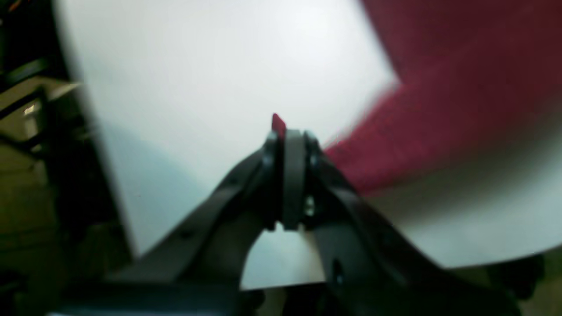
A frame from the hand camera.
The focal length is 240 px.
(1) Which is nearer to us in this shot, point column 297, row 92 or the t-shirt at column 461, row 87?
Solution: t-shirt at column 461, row 87
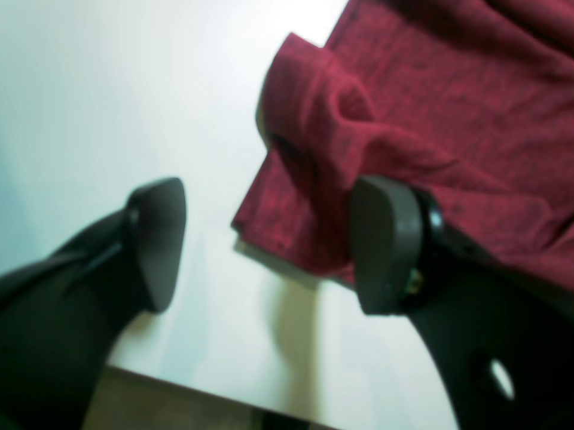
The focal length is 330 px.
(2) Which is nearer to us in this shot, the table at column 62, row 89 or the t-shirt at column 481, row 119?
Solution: table
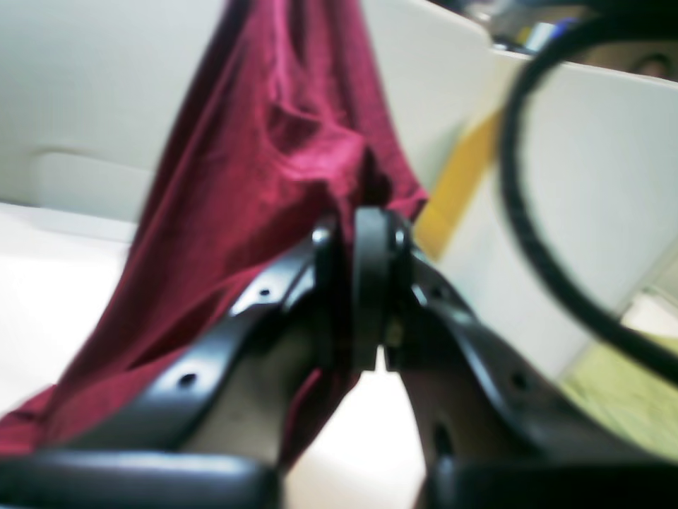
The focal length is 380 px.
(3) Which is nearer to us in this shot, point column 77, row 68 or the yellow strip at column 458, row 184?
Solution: point column 77, row 68
